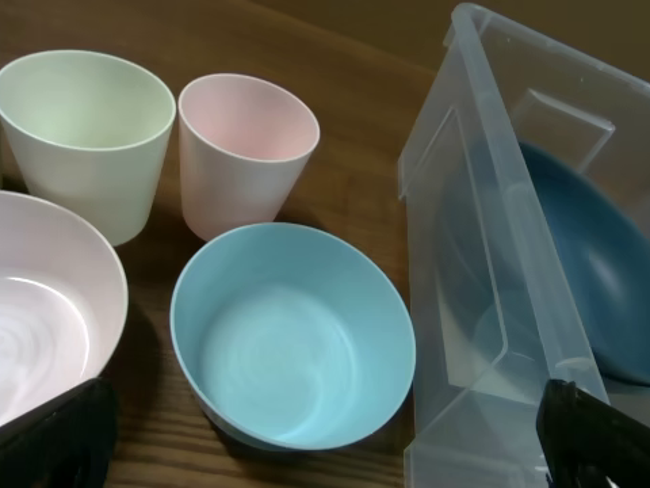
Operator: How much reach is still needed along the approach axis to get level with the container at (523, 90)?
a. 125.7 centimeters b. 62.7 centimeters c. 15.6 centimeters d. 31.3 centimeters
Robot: d
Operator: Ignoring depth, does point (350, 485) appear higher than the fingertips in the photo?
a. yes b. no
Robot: b
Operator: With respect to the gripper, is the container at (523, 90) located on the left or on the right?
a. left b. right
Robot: b
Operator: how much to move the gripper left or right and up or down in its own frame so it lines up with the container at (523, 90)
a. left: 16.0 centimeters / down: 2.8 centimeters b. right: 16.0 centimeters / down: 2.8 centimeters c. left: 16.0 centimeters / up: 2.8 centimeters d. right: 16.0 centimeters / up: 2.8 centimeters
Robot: d
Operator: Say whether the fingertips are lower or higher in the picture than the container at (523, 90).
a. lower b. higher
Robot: a
